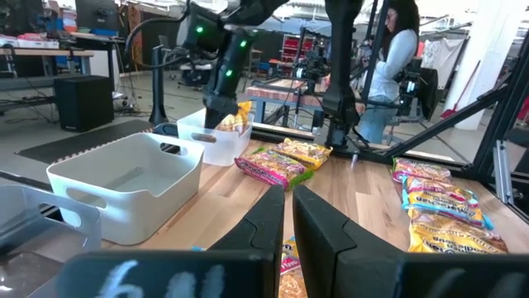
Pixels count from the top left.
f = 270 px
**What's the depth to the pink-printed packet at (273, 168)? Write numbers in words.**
Fifty-three centimetres.

